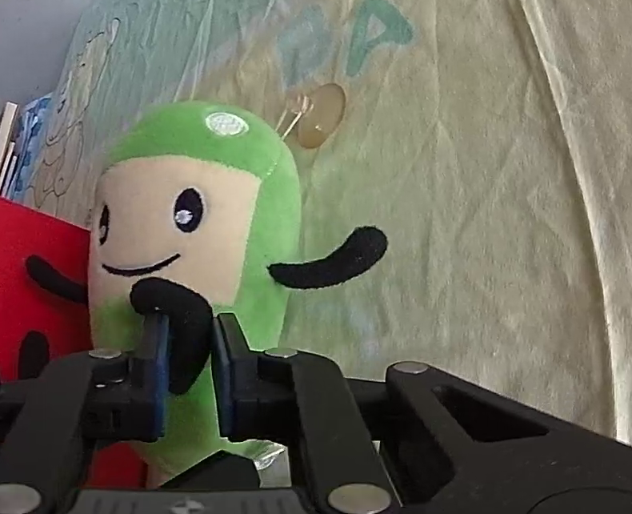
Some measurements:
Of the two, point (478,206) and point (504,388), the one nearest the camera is point (504,388).
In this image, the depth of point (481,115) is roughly 0.179 m.
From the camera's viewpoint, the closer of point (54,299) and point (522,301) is point (522,301).
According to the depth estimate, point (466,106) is 0.185 m from the camera.
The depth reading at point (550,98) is 0.161 m.
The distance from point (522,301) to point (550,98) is 0.058 m.
